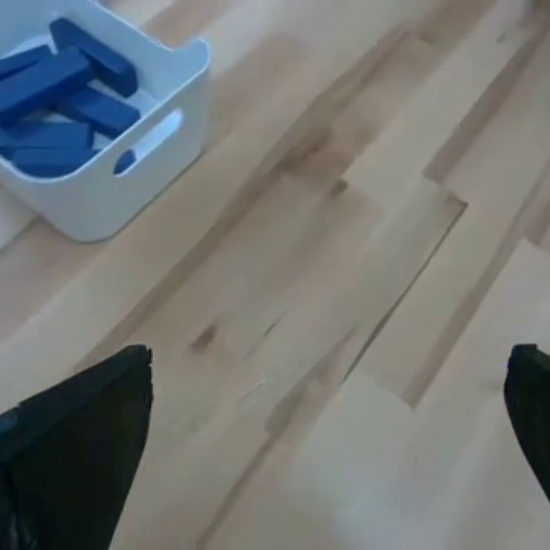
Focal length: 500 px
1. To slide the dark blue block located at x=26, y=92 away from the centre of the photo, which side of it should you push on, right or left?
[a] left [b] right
[b]
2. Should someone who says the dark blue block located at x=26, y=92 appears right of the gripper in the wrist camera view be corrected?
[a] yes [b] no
[a]
